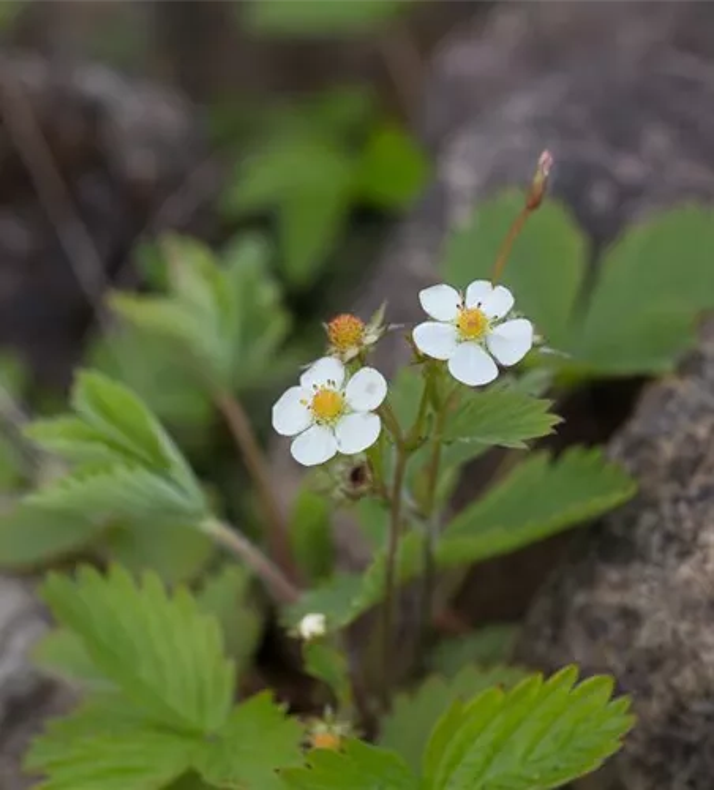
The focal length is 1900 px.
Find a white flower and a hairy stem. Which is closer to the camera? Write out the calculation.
White flower: pixel (473, 331), depth ≈ 23.0 cm
Hairy stem: pixel (258, 481), depth ≈ 32.0 cm
Compare the depths: 23.0 < 32.0
Answer: white flower
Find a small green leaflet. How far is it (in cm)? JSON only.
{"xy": [534, 504], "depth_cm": 27.5}
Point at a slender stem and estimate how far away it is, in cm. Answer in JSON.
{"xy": [392, 571], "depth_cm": 25.7}
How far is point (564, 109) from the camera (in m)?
0.363
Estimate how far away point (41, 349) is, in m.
0.424
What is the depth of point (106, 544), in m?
0.329
